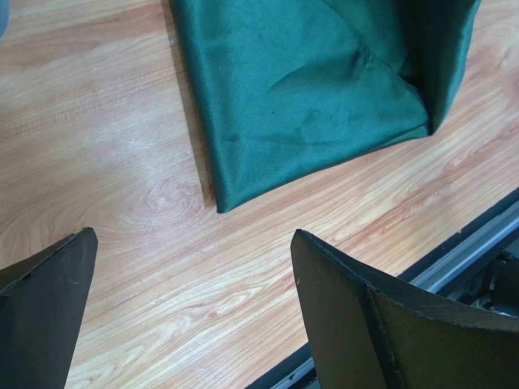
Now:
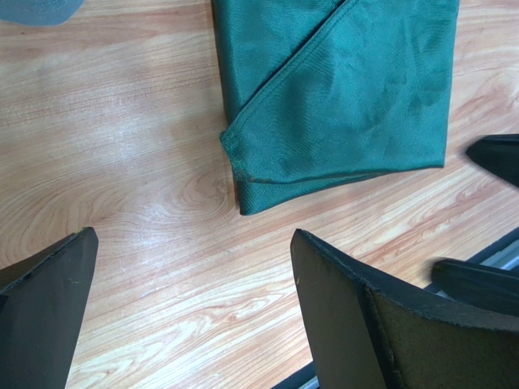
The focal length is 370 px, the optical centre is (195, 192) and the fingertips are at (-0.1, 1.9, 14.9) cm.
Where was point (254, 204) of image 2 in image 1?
[228, 203]
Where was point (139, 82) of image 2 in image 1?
[85, 96]
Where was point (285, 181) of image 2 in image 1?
[255, 176]
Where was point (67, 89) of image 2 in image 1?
[10, 114]
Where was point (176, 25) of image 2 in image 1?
[118, 32]
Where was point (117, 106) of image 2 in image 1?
[65, 123]
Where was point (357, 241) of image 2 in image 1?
[339, 225]
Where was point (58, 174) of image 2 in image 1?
[13, 198]
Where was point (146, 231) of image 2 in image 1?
[113, 242]
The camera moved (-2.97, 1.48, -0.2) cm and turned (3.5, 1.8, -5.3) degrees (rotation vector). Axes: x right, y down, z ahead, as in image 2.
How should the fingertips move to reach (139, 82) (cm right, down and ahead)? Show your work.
Same point in image 1: (85, 96)
Lens distortion: small
With the camera's turn undone = (85, 96) rotated by (-3.5, -1.8, 5.3) degrees = (82, 109)
Disparity in x = 82 - 139 = -57 px
Pixels from centre = 82 - 195 = -113 px
Depth = (focal length * move right - pixels from centre * move ahead) / disparity = (370 * (-2.97) - (-113) * (-0.2)) / (-57) = (-1098.9 - 22.6) / (-57) = -1121.5 / (-57) = 19.7 cm
Right of the camera = (x - centre x) * depth / focal length = (139 - 195) * 19.7 / 370 = -3.0 cm
Down from the camera = (y - centre y) * depth / focal length = (82 - 192) * 19.7 / 370 = -5.9 cm
From the fingertips = (right, down, depth) - fingertips = (-3.0, -5.9, 19.7) - (-0.1, 1.9, 14.9) = (-2.9, -7.8, 4.8) cm
Between the fingers? no
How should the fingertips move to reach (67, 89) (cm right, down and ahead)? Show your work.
Same point in image 1: (10, 114)
Lens distortion: small
With the camera's turn undone = (10, 114) rotated by (-3.5, -1.8, 5.3) degrees = (5, 119)
Disparity in x = 5 - 67 = -62 px
Pixels from centre = 5 - 195 = -190 px
Depth = (focal length * move right - pixels from centre * move ahead) / disparity = (370 * (-2.97) - (-190) * (-0.2)) / (-62) = (-1098.9 - 38) / (-62) = -1136.9 / (-62) = 18.3 cm
Right of the camera = (x - centre x) * depth / focal length = (67 - 195) * 18.3 / 370 = -6.3 cm
Down from the camera = (y - centre y) * depth / focal length = (89 - 192) * 18.3 / 370 = -5.1 cm
From the fingertips = (right, down, depth) - fingertips = (-6.3, -5.1, 18.3) - (-0.1, 1.9, 14.9) = (-6.2, -7.0, 3.4) cm
Between the fingers? no
